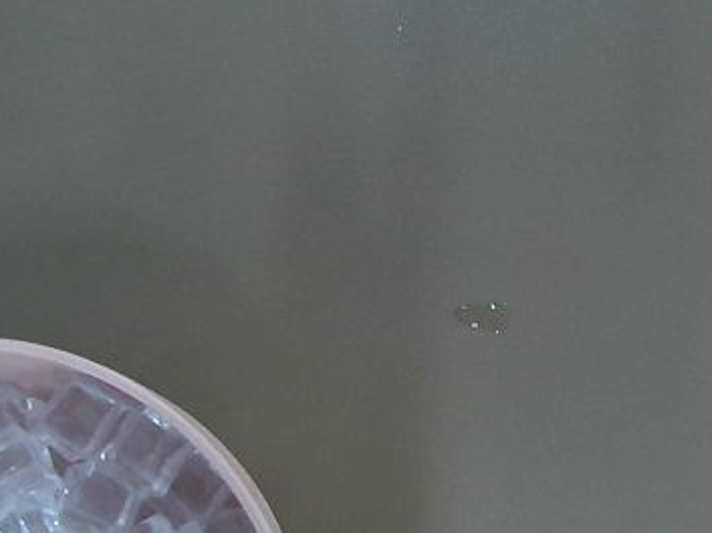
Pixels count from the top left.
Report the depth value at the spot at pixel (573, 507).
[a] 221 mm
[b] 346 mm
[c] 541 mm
[b] 346 mm
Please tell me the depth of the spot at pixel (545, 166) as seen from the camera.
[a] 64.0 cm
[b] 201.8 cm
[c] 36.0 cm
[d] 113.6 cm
[c] 36.0 cm
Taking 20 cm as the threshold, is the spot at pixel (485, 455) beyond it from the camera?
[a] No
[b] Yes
[b] Yes
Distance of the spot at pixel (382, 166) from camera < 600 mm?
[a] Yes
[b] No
[a] Yes
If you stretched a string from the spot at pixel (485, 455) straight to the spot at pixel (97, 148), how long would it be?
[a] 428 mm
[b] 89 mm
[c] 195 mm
[c] 195 mm
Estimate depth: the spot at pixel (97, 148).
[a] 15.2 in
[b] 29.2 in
[a] 15.2 in
